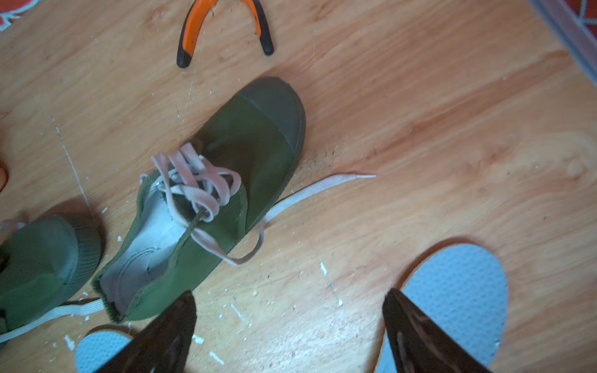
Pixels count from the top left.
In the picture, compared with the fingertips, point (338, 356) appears lower.
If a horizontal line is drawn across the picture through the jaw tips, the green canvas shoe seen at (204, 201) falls above it.
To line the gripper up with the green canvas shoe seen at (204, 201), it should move 5.9 cm to the left and 1.5 cm up.
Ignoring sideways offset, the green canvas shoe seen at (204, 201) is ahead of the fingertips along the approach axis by 5.6 cm.
